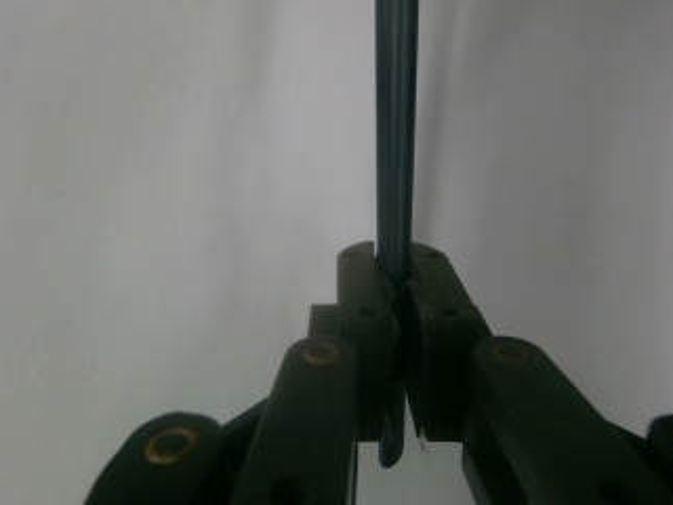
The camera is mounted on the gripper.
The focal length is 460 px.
Tell me how far into the scene the point at (610, 76) sits, measured from the camera. Give it in cm. Answer: 16.5
Tell me how far into the scene the point at (150, 133) sits, measured from the camera. Give it in cm. Answer: 15.9
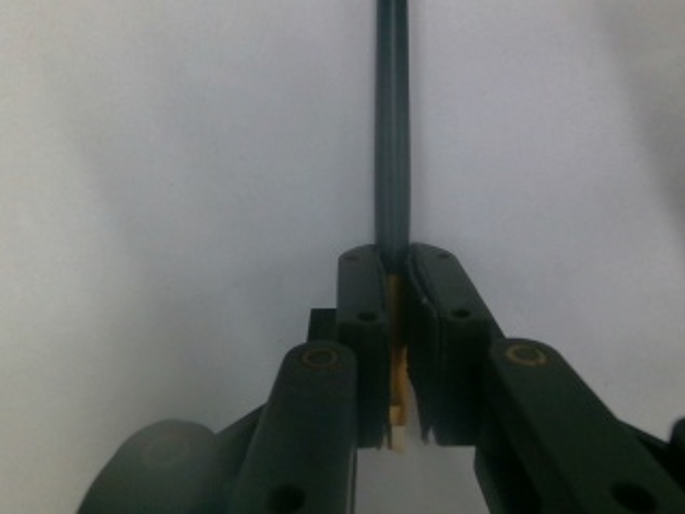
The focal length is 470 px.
Tell me how far into the scene the point at (542, 82) sits, measured from the camera. Give it in cm. Answer: 10.4
Tell me how far into the scene the point at (546, 330) sits, measured from the camera. Give it in cm. Answer: 10.9
